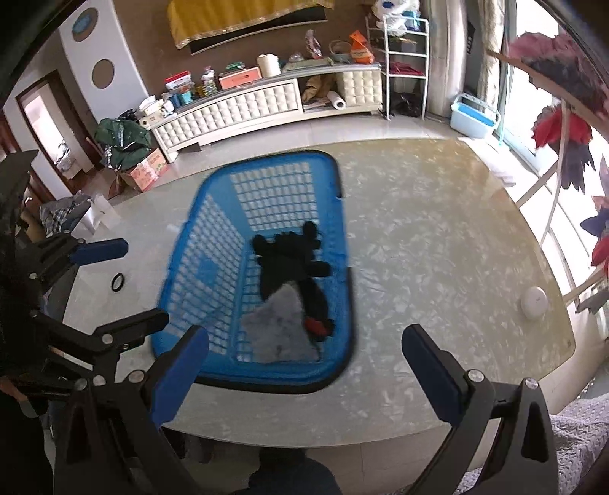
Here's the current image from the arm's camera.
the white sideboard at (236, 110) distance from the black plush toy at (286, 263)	1.592 m.
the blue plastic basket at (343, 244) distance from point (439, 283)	0.194 m.
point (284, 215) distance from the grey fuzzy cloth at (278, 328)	0.176 m.
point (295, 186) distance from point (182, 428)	0.393 m.
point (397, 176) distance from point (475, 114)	1.535 m.
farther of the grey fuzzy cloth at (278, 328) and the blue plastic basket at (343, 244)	The grey fuzzy cloth.
